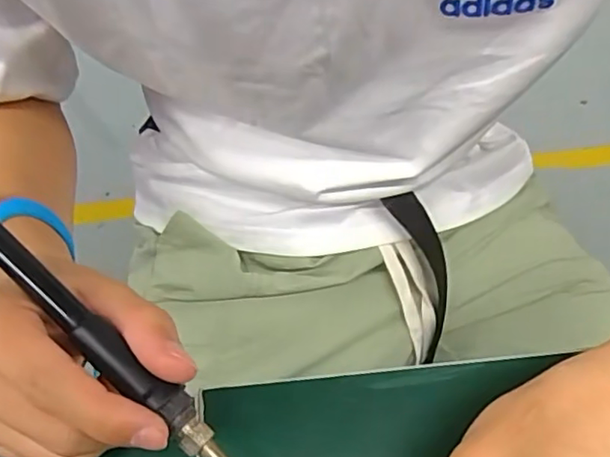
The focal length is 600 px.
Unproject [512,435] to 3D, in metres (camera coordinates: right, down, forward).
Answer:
(0.072, 0.072, 0.204)

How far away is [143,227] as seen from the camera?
1.844ft

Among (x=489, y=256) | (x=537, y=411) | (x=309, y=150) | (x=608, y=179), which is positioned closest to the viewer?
(x=537, y=411)

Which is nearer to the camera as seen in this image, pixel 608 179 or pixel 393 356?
pixel 393 356

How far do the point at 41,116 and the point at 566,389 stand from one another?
1.224 feet

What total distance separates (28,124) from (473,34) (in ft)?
0.930

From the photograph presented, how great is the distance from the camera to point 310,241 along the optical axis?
49.8cm

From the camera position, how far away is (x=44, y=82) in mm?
422

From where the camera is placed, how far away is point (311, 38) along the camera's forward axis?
1.116ft

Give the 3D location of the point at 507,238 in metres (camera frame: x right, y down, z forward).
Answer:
(0.176, 0.012, 0.537)

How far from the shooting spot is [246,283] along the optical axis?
1.577 feet

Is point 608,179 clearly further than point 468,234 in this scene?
Yes

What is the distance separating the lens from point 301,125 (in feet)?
1.366

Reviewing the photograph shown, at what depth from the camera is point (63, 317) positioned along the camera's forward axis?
0.225m

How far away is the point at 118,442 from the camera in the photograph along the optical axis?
204 mm

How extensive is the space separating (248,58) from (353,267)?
0.199 meters

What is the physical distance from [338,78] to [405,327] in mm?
216

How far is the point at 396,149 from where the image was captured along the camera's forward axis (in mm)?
428

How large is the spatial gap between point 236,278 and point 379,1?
0.236 m

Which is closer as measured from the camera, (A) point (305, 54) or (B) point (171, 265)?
(A) point (305, 54)

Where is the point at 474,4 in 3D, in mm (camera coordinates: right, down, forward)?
(87, -113, 337)

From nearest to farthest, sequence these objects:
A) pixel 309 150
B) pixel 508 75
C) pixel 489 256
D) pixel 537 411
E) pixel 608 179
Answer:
pixel 537 411, pixel 508 75, pixel 309 150, pixel 489 256, pixel 608 179
